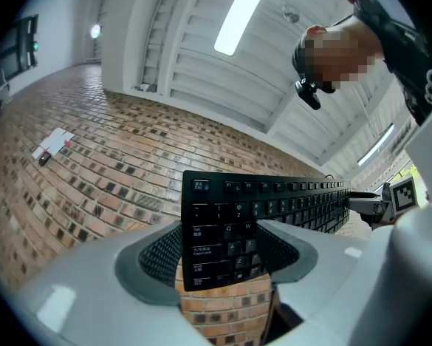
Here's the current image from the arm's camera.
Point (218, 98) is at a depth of 51.4 inches.
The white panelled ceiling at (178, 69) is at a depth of 41.4 inches.
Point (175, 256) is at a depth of 2.9 inches.
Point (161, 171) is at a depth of 21.9 inches.
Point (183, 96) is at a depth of 51.7 inches.
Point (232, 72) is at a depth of 41.0 inches.
